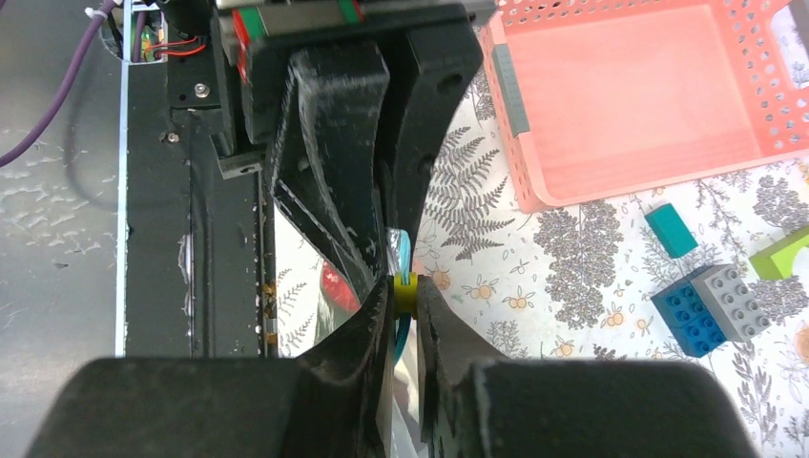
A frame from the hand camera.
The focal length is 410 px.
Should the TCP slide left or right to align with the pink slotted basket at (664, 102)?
right
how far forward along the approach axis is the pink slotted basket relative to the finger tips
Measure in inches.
roughly 11.9 in
